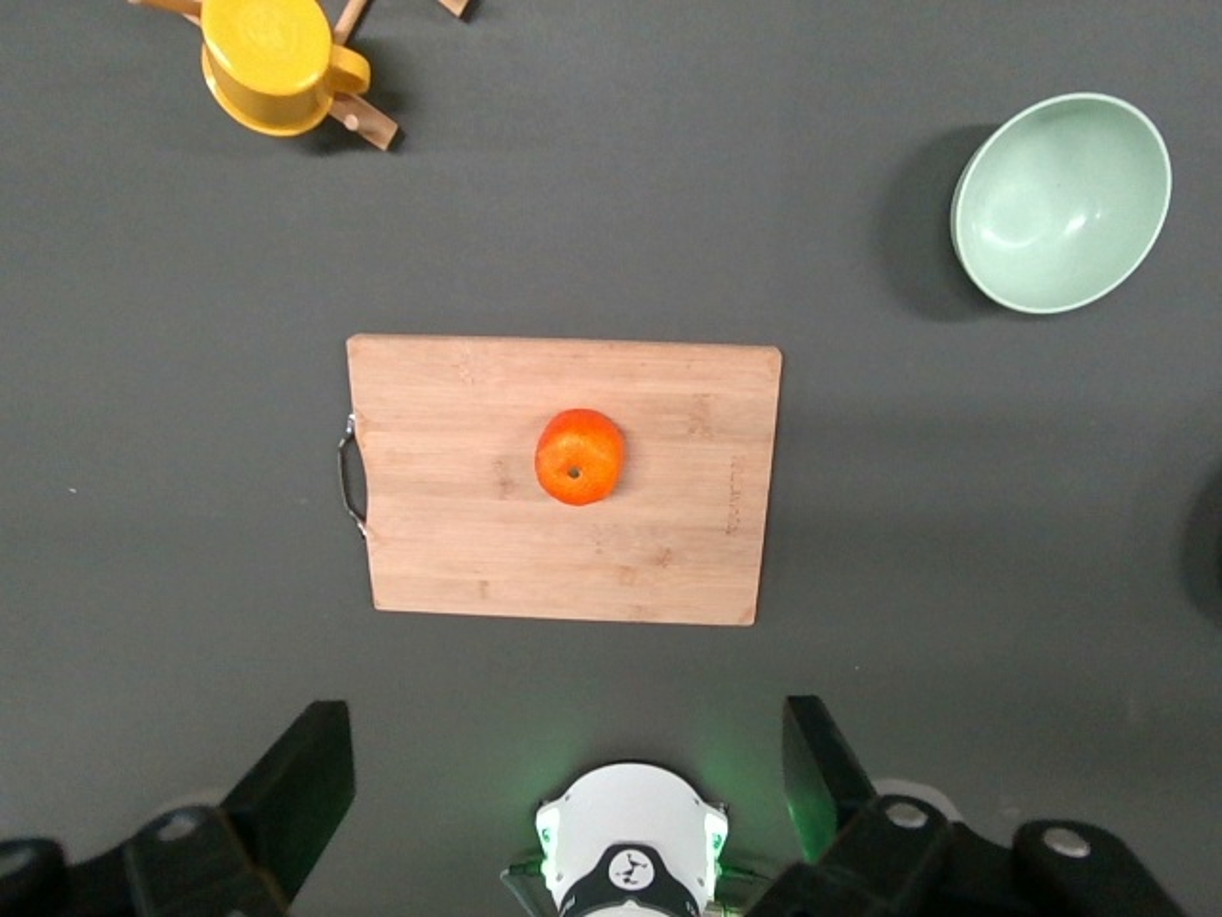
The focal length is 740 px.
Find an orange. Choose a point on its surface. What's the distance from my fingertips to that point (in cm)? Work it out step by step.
Where the fingertips would meet: pixel (570, 746), depth ≈ 16.4 cm
Orange: pixel (579, 453), depth ≈ 52.8 cm
Forward = object depth - fingertip depth = 52.8 - 16.4 = 36.4 cm
Right of the fingertips ≈ -1.6 cm
Down from the fingertips ≈ -7.1 cm
Straight-line distance = sqrt(forward^2 + right^2 + down^2) = sqrt(36.4^2 + (-1.6)^2 + (-7.1)^2) = 37.1 cm
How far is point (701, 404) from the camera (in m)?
0.57
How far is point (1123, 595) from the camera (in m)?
0.63
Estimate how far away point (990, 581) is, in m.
0.63
